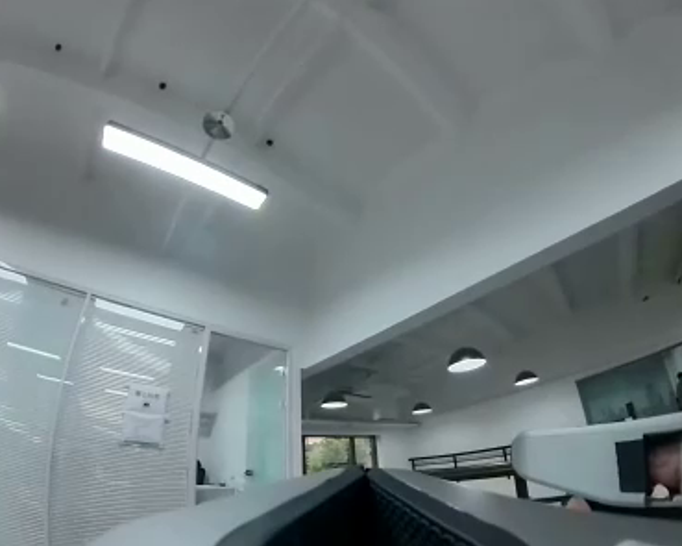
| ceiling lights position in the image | (182,165) |
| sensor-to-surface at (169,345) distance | 2.26 m. |
